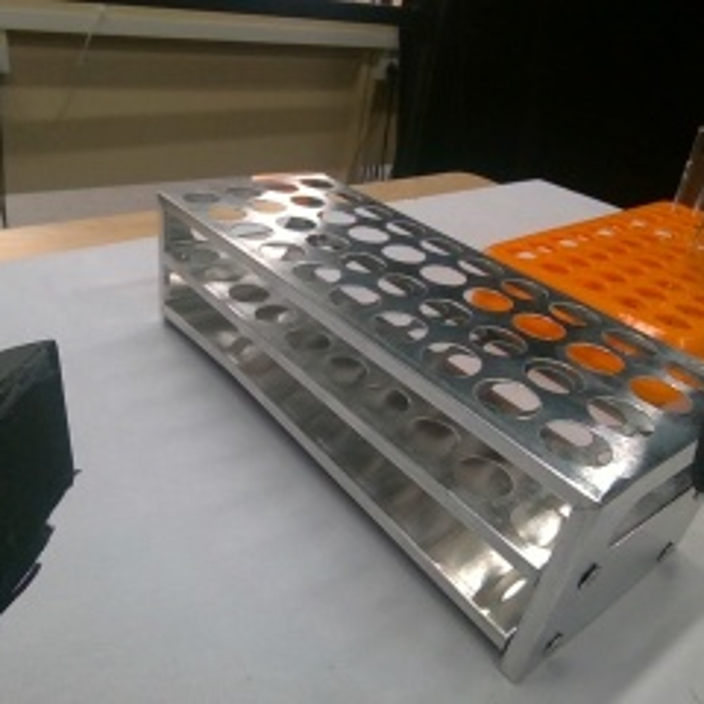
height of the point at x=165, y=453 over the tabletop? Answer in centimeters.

0.0

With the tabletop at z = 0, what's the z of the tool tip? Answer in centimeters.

11.5

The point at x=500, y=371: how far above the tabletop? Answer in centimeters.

7.3

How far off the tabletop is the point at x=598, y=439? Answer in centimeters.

7.3

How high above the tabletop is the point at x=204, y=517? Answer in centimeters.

0.0

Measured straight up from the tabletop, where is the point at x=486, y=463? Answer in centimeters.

5.1

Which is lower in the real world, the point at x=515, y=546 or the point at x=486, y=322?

point at x=515, y=546

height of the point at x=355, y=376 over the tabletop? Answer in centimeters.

4.6

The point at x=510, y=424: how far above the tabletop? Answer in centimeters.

7.3

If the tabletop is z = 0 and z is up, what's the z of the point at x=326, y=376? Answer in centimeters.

4.3

